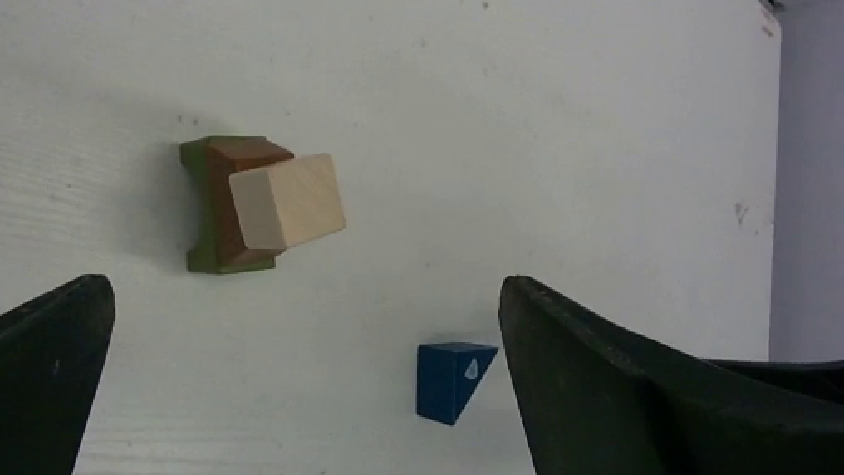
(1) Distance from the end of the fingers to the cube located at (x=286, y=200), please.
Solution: 9.2cm
